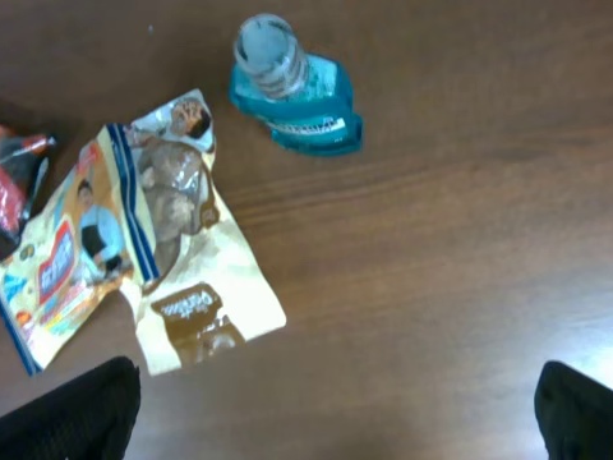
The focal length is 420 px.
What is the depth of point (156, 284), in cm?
35.6
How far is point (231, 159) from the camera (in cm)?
38.5
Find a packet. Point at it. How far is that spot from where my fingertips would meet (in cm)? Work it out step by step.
Where the fingertips would meet: at (335, 381), depth ≈ 9.5 cm
Packet: at (207, 307), depth ≈ 34.9 cm
Ahead = object depth - fingertip depth = 34.9 - 9.5 = 25.4 cm
Right of the fingertips ≈ -10.8 cm
Down from the fingertips ≈ 3.1 cm
Distance = √(ahead² + right² + down²) = √(25.4² + (-10.8)² + 3.1²) = 27.8 cm
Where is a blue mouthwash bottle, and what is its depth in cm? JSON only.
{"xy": [290, 87], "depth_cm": 22.9}
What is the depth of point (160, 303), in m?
0.360
